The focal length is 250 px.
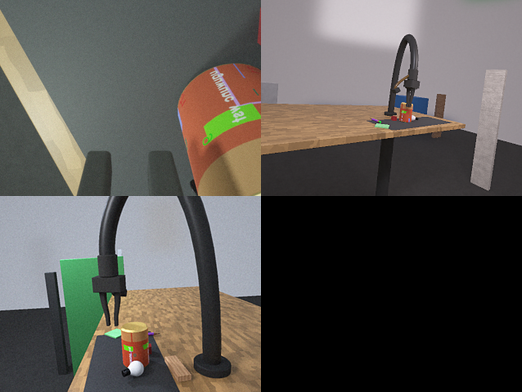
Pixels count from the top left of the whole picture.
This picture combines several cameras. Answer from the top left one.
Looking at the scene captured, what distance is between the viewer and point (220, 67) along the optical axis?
0.588 ft

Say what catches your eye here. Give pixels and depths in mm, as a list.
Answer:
- can (236, 142): 124 mm

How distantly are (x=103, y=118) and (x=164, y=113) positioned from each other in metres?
0.051

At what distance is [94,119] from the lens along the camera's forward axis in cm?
21.5

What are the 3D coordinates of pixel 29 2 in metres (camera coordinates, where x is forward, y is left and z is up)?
(0.163, 0.067, 0.063)

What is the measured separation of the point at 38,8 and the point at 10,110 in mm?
1275

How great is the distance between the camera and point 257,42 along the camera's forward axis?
0.177 m

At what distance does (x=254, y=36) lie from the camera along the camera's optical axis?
0.175 meters

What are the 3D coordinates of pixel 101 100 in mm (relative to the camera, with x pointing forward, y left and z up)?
(204, 24, -2)

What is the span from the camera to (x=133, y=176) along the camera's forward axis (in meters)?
0.254

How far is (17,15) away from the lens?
16.7cm

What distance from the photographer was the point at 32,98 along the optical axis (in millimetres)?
204

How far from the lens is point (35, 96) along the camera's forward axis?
0.203 m
